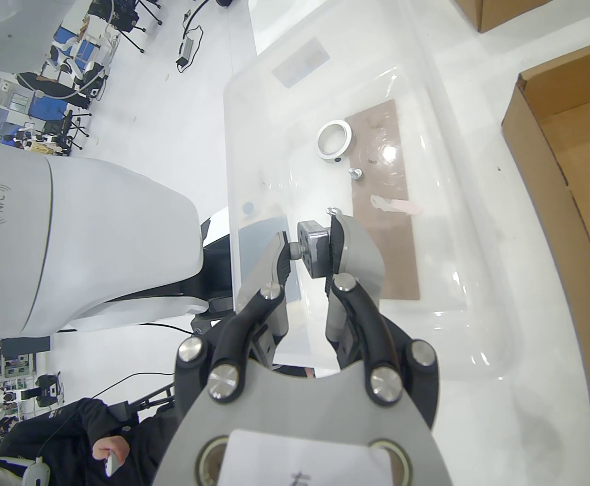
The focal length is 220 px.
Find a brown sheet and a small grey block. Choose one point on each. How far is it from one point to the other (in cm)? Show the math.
Brown sheet: pixel (386, 229), depth ≈ 23.4 cm
Small grey block: pixel (316, 251), depth ≈ 11.8 cm
Offset across the image ≈ 8.2 cm
Depth offset = 23.4 − 11.8 = 11.6 cm
Straight-line distance = √(offset across the image² + depth offset²) = √(8.2² + 11.6²) = 14.2 cm
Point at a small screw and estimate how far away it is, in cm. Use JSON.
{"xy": [356, 173], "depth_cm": 24.5}
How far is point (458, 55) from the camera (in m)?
0.215
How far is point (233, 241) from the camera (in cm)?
21.3
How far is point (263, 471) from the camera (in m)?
0.042
